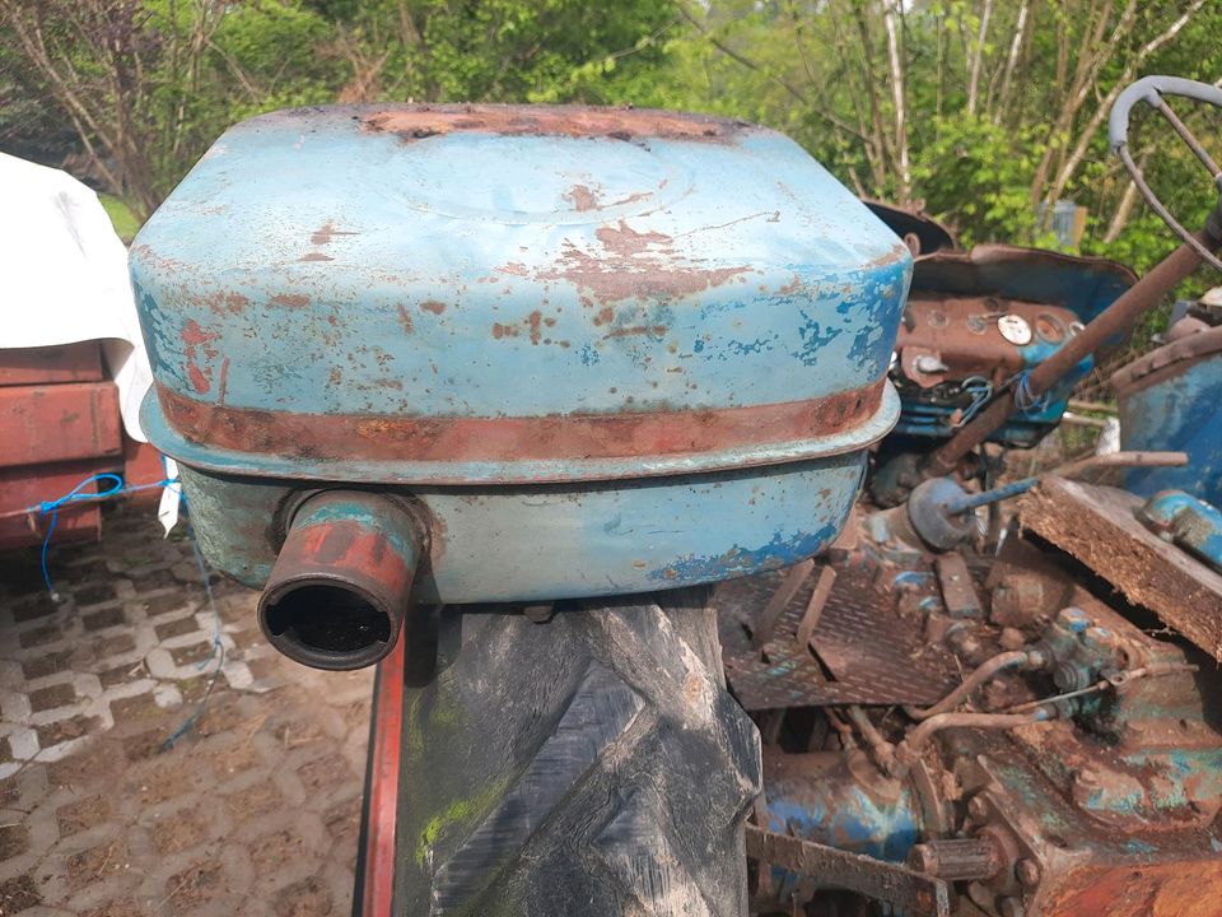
Q1. Can you see whether the metal rod at (1068, 473) or the point at (116, 713) is farther from the camera? Tell me briefly.
A1. The more distant is the point at (116, 713).

Q2. Say the depth of the exhaust pipe at (341, 581). I need it in mm. Roughly is fine. Tell me briefly.
A2. About 563 millimetres from the camera.

Q3. how far the hose at (959, 722) from the exhaust pipe at (341, 581)
I need it in mm. Roughly is fine. Tell me briefly.
A3. Approximately 567 millimetres.

Q4. Distance from camera to the hose at (959, 722): does it exceed 400 millimetres?
A4. yes

Q5. Tell me the distance from the viewpoint to the blue machinery part at (519, 341). I need it in mm. Roughly is fine. Tell me briefly.
A5. Around 599 millimetres.

Q6. Estimate the distance that separates the point at (511, 460) and the metal rod at (1068, 473). I need it in mm. Roughly is fine. Tell me briefly.
A6. It comes to 683 millimetres.

Q7. Find the depth of the point at (533, 480). I need it in mm. Roughly is fine. Tell me briefly.
A7. Somewhere near 624 millimetres.

Q8. Give me the range from the camera to the point at (335, 264). I need it in mm. Roughly is fine. Tell me briefly.
A8. That's 590 millimetres.

